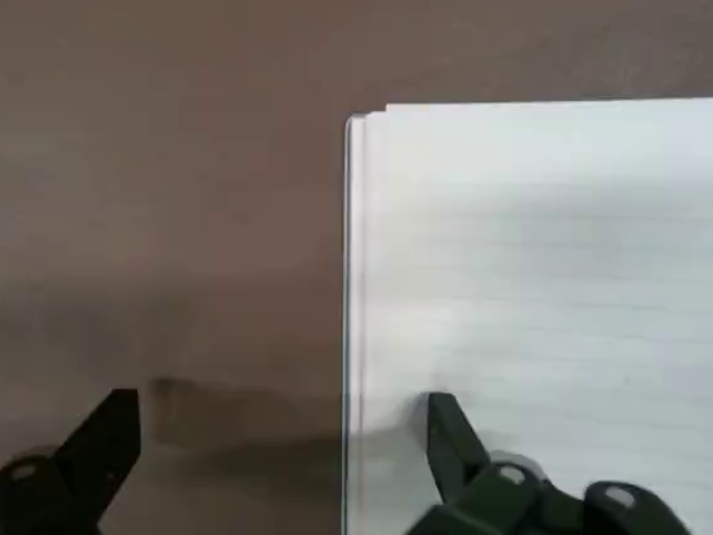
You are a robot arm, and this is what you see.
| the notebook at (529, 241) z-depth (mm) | 139 |
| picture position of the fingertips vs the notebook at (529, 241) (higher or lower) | lower |
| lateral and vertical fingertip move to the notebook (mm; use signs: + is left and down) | [-70, -52] |
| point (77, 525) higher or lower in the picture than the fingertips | lower |
